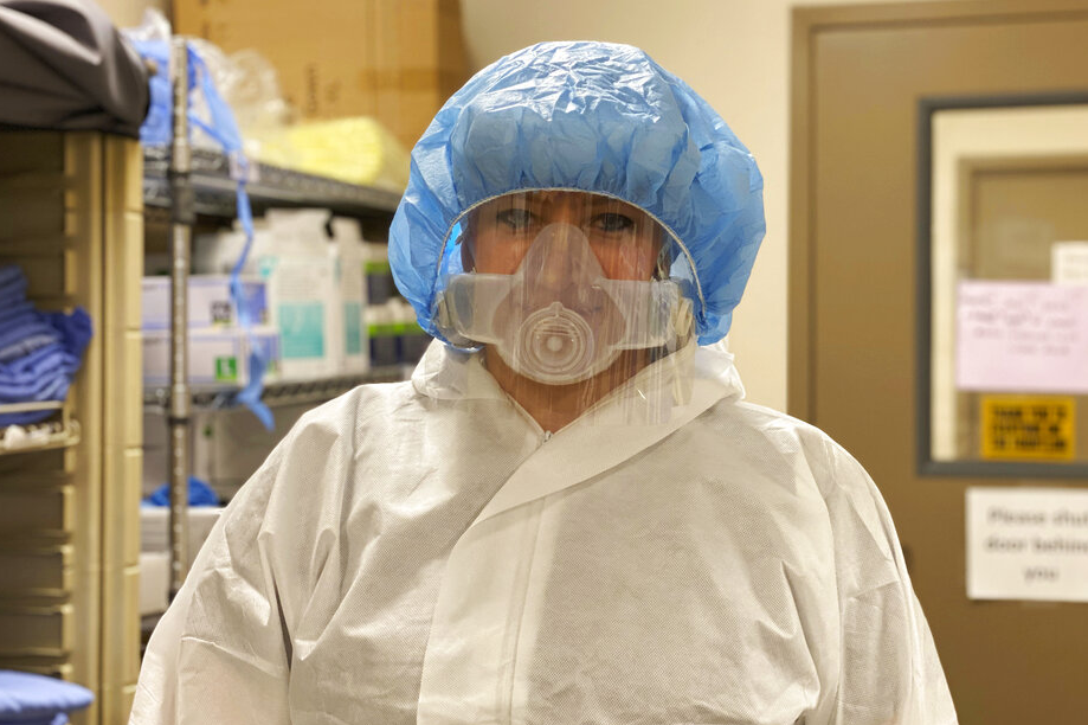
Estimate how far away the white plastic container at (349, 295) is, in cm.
227.9
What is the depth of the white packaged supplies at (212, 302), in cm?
197.5
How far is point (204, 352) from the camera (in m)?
1.963
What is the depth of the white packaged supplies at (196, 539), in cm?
189.4
